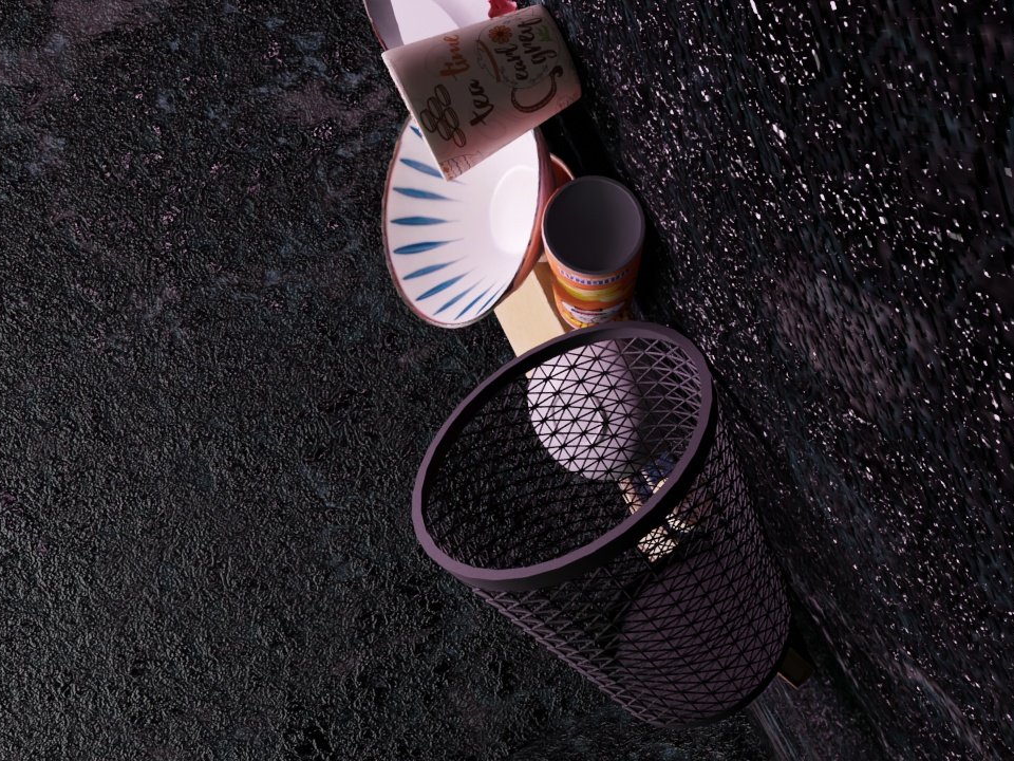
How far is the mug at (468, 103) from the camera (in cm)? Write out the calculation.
Opposite edges: (413, 118), (563, 39)
Real span across the view ~ 10.4 cm
Span in the image = sqrt((563 - 413)**2 + (118 - 39)**2) = 170 px
Focal length ~ 970 px
Depth = focal length * real span / span in the image = 970 * 10.4 / 170 = 59.3 cm
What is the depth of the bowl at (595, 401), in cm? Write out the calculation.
Opposite edges: (599, 341), (599, 480)
Real span across the view ~ 11.7 cm
Span in the image = 480 - 341 = 139 px
Depth = focal length * real span / span in the image = 970 * 11.7 / 139 = 81.6 cm
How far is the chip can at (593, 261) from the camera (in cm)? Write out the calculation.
Opposite edges: (593, 176), (593, 325)
Real span across the view ~ 10.5 cm
Span in the image = 325 - 176 = 149 px
Depth = focal length * real span / span in the image = 970 * 10.5 / 149 = 68.4 cm
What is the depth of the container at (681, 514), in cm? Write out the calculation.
Opposite edges: (643, 466), (678, 542)
Real span across the view ~ 10.5 cm
Span in the image = sqrt((678 - 643)**2 + (542 - 466)**2) = 84 px
Depth = focal length * real span / span in the image = 970 * 10.5 / 84 = 121.2 cm
